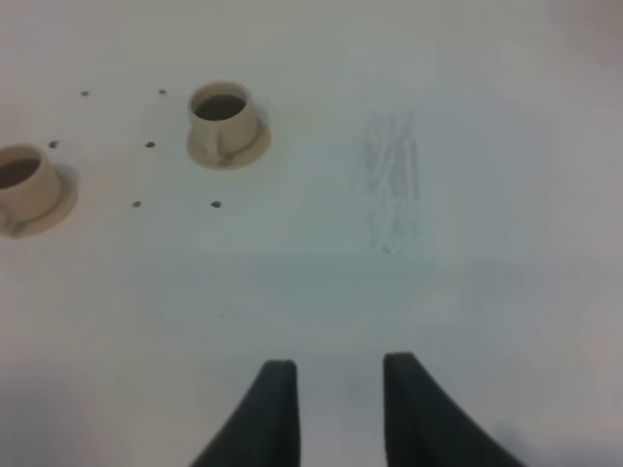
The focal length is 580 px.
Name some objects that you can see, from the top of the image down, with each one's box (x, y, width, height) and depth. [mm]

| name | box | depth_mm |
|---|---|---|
| beige cup | [189, 82, 77, 84] | 463 |
| beige saucer | [187, 119, 84, 51] | 490 |
| beige cup | [0, 145, 62, 90] | 435 |
| beige saucer | [9, 167, 68, 71] | 475 |

